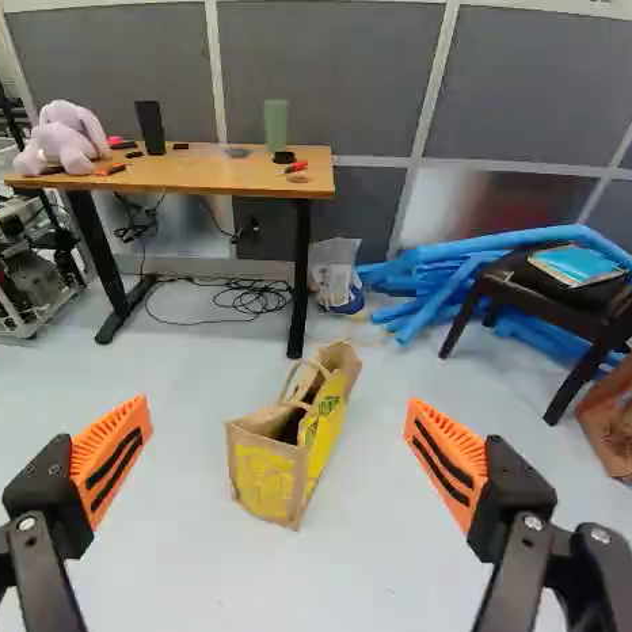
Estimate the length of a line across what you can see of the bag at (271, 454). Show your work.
Real size ~ 46.5 cm
Edge pixels: (248, 509), (313, 357)
Size in the image = sqrt((313 - 248)**2 + (509 - 357)**2) = 165 px
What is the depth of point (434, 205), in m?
1.520
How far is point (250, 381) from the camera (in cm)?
131.7
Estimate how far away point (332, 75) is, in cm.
120.8
